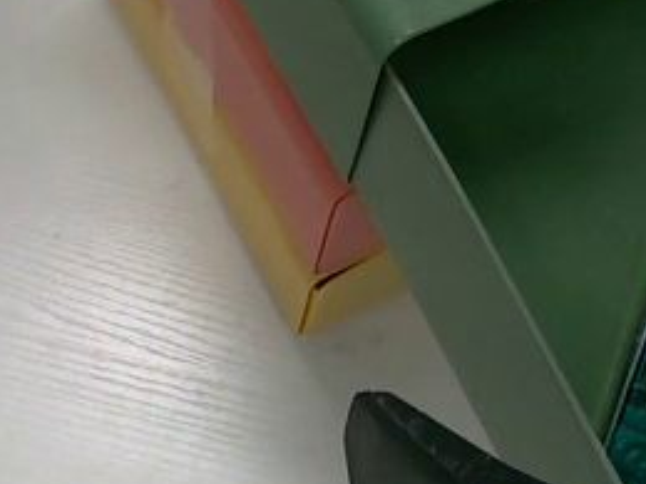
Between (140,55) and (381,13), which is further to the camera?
(140,55)

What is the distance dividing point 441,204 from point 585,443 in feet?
0.187

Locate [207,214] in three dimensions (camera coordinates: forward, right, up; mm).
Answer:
(427, -51, 12)

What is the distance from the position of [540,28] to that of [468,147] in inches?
1.59

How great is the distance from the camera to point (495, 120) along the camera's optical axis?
0.911 feet

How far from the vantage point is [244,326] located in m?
0.408

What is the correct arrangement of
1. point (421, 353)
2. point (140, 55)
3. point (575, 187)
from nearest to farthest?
point (575, 187) → point (421, 353) → point (140, 55)

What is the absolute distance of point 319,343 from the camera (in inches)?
16.09

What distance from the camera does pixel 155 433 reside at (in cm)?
38.6

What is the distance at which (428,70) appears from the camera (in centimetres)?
27.9

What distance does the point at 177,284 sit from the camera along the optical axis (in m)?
0.413

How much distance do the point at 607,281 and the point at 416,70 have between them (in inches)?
2.96

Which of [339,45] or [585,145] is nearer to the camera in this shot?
[339,45]

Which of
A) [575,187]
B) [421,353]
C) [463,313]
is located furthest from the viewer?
[421,353]

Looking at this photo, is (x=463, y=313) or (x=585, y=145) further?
(x=585, y=145)

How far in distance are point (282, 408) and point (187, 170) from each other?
0.379 feet

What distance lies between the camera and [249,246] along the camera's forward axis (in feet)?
1.345

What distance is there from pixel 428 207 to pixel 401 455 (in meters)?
0.108

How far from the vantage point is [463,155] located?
274 millimetres

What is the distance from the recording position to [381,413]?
0.136 meters

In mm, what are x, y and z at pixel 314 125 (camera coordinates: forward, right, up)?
(266, -3, 31)

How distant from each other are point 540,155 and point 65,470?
22.1 centimetres

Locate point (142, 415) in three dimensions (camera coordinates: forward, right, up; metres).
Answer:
(0.389, -0.073, -0.071)
